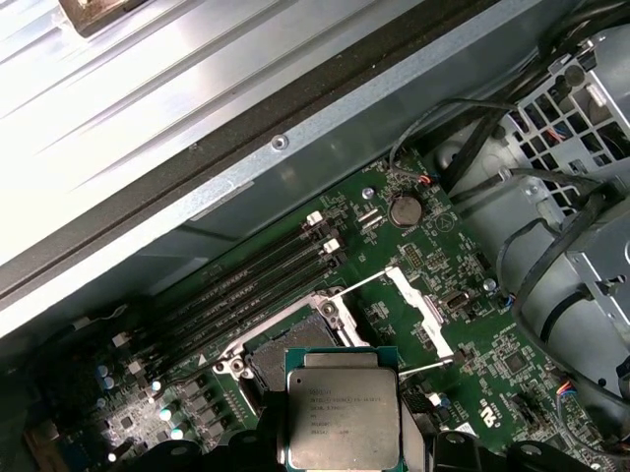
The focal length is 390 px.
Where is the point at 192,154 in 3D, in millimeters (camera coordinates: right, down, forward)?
(-37, -26, 116)

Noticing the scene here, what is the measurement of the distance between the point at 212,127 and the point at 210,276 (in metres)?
0.11

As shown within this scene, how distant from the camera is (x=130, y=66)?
11.51 inches

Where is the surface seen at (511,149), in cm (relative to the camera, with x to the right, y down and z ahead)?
(14.0, -6.5, 27.5)

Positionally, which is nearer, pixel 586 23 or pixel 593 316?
pixel 586 23

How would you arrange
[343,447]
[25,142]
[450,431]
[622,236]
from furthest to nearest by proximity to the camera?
[25,142] → [622,236] → [343,447] → [450,431]

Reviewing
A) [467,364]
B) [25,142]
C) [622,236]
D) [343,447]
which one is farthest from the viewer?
[25,142]

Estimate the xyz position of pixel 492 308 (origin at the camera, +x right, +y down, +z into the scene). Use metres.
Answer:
(0.117, 0.044, 0.256)

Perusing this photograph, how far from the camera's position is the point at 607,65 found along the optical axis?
0.18 meters

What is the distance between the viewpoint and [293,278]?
0.853ft

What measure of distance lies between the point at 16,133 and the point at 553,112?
1.214 feet

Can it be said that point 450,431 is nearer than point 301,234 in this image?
Yes

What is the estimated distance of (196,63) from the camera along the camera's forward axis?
0.29 metres

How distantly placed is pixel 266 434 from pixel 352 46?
0.389ft

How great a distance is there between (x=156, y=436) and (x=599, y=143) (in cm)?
32.1

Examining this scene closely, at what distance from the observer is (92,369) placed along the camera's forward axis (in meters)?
0.26

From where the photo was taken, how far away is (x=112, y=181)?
290 millimetres

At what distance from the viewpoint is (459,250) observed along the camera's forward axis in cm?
25.9

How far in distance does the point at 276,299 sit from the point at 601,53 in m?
0.22

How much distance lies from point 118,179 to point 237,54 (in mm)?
130

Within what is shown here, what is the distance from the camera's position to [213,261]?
0.861ft

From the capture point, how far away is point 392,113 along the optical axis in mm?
184

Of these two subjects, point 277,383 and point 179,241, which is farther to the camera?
point 277,383
